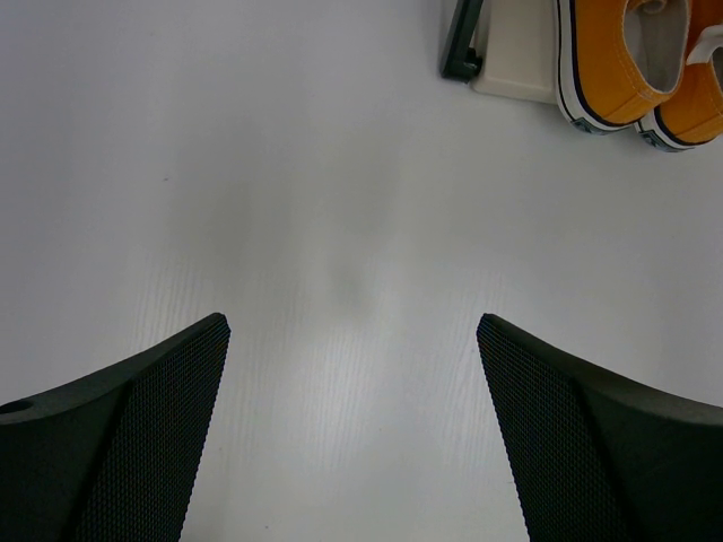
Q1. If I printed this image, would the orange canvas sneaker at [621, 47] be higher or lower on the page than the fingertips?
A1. higher

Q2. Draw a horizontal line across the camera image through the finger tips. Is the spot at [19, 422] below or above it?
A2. below

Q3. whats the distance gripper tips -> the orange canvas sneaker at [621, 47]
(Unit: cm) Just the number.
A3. 27.3

